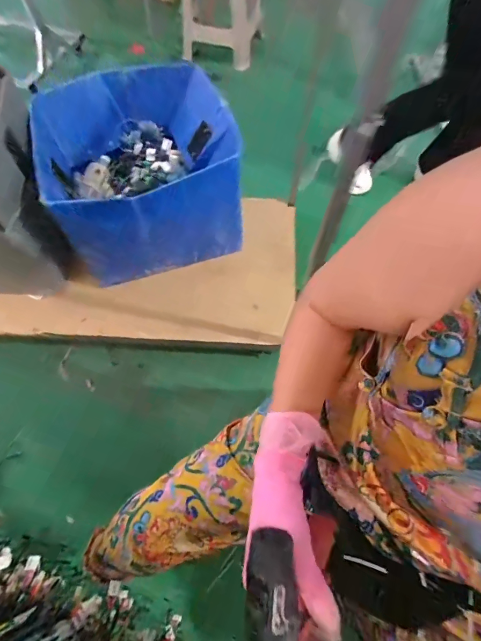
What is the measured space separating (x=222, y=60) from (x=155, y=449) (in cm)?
193.2

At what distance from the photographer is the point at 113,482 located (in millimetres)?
1048

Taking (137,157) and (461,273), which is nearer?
(461,273)

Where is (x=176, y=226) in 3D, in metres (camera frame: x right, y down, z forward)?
(-0.188, -0.274, 1.007)

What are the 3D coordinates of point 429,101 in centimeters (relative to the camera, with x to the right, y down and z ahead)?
(67.1, -77.8, 122.2)

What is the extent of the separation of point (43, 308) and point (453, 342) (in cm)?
112.7

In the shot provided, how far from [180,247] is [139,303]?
21.8 centimetres

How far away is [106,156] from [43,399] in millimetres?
792

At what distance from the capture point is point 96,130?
1.059 m

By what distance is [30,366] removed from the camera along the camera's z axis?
3.679 feet

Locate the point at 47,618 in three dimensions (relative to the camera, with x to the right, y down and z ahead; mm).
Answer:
(-354, 545, 630)

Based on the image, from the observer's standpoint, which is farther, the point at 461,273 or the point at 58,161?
the point at 58,161

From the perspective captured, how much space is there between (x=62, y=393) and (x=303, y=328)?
0.979 metres

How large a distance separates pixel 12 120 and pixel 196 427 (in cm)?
96.6

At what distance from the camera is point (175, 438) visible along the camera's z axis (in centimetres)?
112.4

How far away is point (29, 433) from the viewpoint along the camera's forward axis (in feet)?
3.366

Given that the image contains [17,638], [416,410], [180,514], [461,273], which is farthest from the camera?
[17,638]

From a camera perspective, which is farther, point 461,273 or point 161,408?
point 161,408

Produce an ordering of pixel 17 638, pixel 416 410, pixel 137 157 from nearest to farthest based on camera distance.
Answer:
pixel 416 410 → pixel 17 638 → pixel 137 157

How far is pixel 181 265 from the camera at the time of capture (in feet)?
3.772

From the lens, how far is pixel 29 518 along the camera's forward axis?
914 millimetres

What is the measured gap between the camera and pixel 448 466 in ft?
0.720

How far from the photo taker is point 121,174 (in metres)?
1.111
